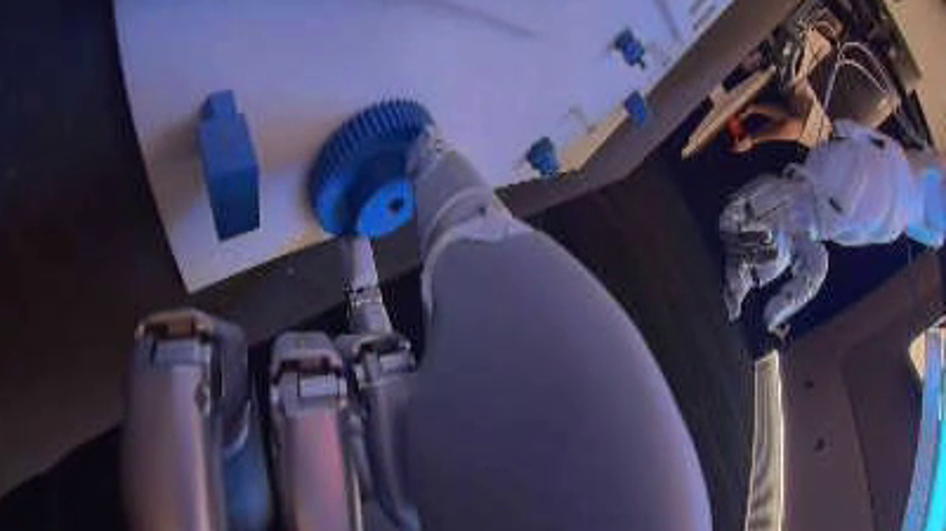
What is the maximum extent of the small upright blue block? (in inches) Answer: 1.3
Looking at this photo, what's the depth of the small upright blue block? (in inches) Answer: 2.5
